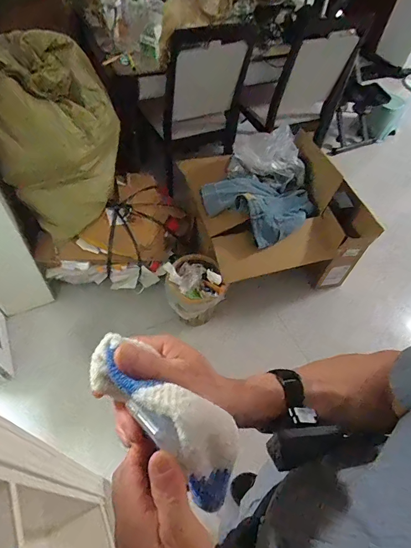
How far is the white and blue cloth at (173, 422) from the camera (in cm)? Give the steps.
Edges: (100, 339), (230, 480)
Actual size ≈ 15.2 cm
Size in pixels = √((230 - 100)² + (480 - 339)²) = 192 px
Focal length ≈ 340 px
Depth = focal length × actual size / size in pixels = 340 × 15.2 / 192 = 26.9 cm
